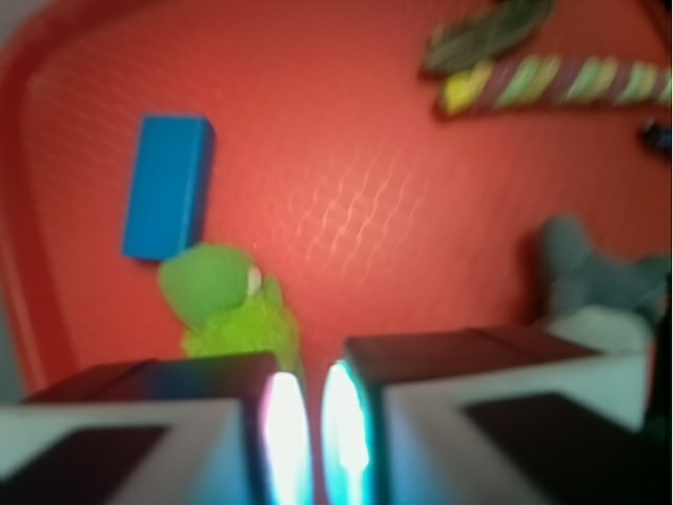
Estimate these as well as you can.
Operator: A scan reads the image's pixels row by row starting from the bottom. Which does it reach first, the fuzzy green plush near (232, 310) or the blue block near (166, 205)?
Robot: the fuzzy green plush
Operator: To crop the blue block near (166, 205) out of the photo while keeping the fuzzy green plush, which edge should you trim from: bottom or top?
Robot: top
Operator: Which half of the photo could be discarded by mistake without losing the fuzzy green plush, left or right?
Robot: right
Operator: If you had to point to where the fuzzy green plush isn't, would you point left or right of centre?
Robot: right
